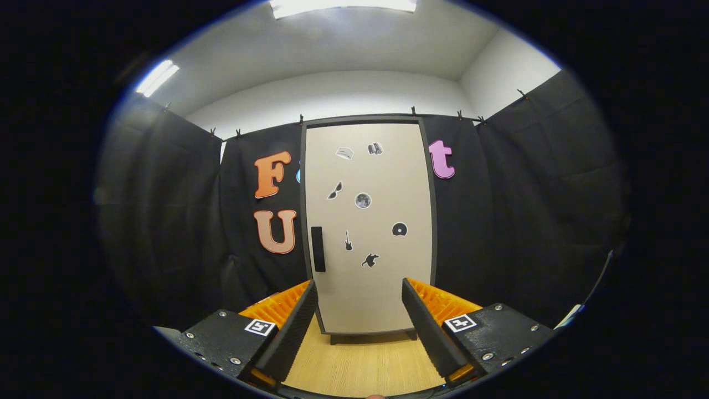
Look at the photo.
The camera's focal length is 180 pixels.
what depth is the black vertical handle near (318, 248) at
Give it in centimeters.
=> 47.7cm or so.
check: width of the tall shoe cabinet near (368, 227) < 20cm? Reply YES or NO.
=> NO
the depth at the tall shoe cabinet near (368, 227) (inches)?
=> 19.4in, roughly.
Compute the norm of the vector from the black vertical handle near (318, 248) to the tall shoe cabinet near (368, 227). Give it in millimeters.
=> Approximately 153mm.
